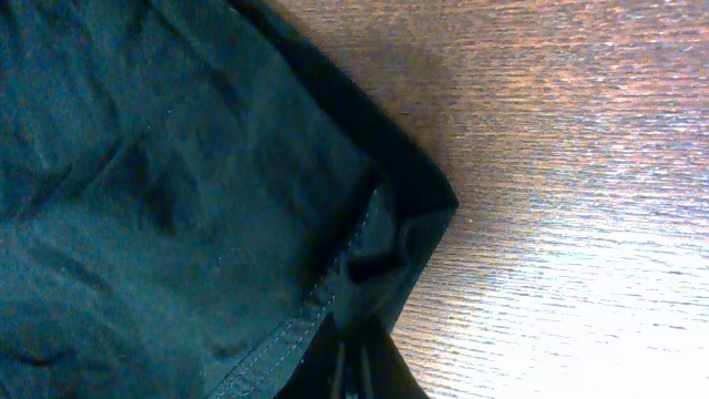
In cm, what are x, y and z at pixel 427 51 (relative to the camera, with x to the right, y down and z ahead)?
(2.1, -4.0, 9.7)

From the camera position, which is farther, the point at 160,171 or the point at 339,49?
the point at 160,171

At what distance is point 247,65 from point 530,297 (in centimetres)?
11.0

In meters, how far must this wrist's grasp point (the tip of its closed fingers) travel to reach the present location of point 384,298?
0.02

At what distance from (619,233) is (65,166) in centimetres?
19.4

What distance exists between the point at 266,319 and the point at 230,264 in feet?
0.08

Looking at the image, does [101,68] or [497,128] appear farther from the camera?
[101,68]

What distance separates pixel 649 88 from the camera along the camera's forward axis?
0.08 metres

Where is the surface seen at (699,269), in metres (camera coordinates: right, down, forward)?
(0.084, 0.017, 0.086)

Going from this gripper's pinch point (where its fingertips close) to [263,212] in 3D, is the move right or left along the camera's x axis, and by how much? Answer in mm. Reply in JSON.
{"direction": "left", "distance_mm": 30}

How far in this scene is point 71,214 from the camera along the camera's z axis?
14.6cm

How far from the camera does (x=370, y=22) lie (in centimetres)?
10.0

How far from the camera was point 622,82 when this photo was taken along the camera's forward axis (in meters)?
0.09

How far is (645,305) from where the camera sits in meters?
0.09

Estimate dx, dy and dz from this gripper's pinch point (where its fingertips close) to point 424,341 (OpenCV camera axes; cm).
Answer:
(2.3, 1.0, 1.7)

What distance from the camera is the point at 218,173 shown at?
12.6 centimetres

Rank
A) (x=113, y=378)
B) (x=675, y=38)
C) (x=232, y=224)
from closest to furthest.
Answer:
(x=675, y=38)
(x=232, y=224)
(x=113, y=378)

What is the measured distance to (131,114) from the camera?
133 millimetres

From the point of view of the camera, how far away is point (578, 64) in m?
0.09

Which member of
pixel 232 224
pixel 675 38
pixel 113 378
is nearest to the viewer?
pixel 675 38

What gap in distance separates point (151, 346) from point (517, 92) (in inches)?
6.56

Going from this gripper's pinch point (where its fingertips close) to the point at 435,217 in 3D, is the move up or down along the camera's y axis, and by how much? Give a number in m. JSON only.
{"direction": "up", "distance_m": 0.029}

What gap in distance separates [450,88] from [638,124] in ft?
0.15

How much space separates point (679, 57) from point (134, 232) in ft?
0.57

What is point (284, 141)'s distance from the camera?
0.383 feet

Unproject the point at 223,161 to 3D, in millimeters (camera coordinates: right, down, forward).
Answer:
(-44, -13, 124)

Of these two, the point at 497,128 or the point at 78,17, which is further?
the point at 78,17
